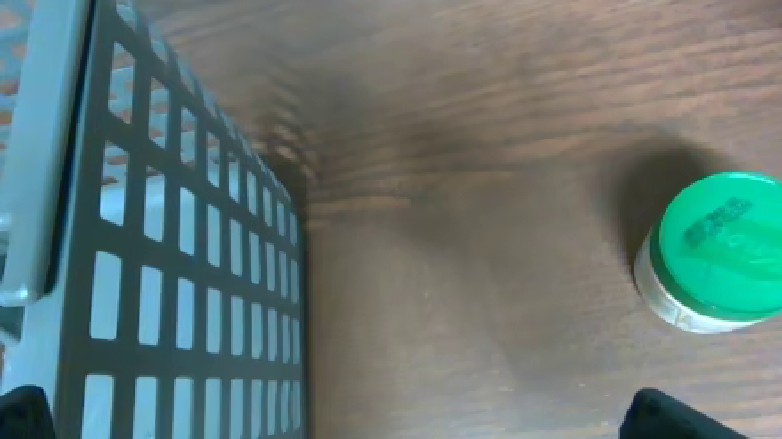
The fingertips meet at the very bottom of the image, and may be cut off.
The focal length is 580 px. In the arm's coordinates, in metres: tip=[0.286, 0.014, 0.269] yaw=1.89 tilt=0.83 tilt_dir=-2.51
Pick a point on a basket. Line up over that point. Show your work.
Basket: pixel (23, 194)
Going straight down, the gripper lands at: (482, 411)
Gap right in the image ≈ -0.074 m
Gap up in the image ≈ 0.048 m
Image right, in the arm's axes = (cos(yaw), sin(yaw)) = (cos(1.89), sin(1.89)) = (-0.314, 0.949)
Image up, in the arm's axes = (-sin(yaw), cos(yaw)) = (-0.949, -0.314)
Move = gap right · image right + gap up · image up = -0.074 · (-0.314, 0.949) + 0.048 · (-0.949, -0.314) = (-0.022, -0.085) m
Goal = tip + move = (0.286, 0.014) + (-0.022, -0.085) = (0.264, -0.071) m
Distance to move = √((-0.022)² + (-0.085)²) = 0.088 m
Lined up already (within 0.02 m)? 0.088 ≥ 0.02, so no
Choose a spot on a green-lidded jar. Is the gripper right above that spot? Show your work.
Green-lidded jar: pixel (734, 256)
Going straight down, the gripper lands at: (482, 411)
Gap right in the image ≈ 0.120 m
Gap up in the image ≈ 0.066 m
Image right, in the arm's axes = (cos(yaw), sin(yaw)) = (cos(1.89), sin(1.89)) = (-0.314, 0.949)
Image up, in the arm's axes = (-sin(yaw), cos(yaw)) = (-0.949, -0.314)
Move = gap right · image right + gap up · image up = 0.120 · (-0.314, 0.949) + 0.066 · (-0.949, -0.314) = (-0.100, 0.093) m
Goal = tip + move = (0.286, 0.014) + (-0.100, 0.093) = (0.186, 0.107) m
Distance to move = √((-0.100)² + 0.093²) = 0.137 m
Lined up (within 0.02 m)? 0.137 ≥ 0.02, so no
